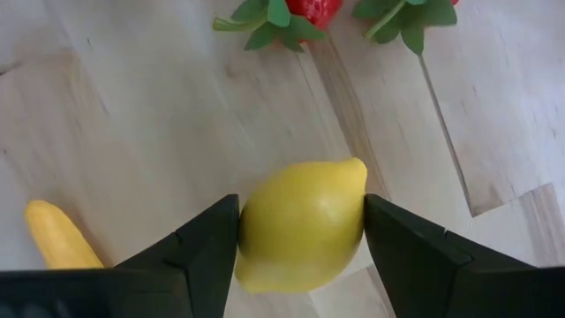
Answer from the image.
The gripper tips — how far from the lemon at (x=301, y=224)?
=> The gap is 1.6 centimeters.
